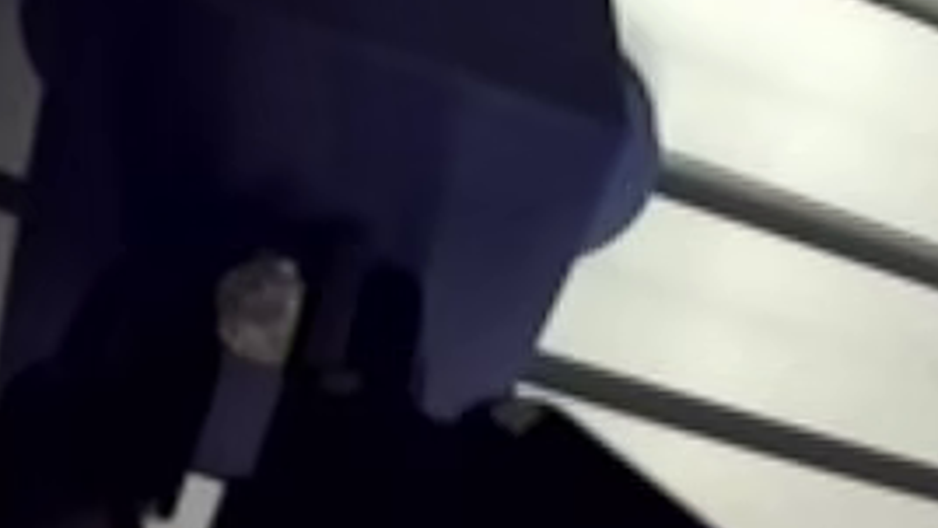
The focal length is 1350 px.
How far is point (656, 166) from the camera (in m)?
0.24
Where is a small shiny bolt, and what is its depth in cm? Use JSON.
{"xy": [260, 288], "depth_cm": 17.1}
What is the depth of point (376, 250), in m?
0.18
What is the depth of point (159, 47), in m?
0.16
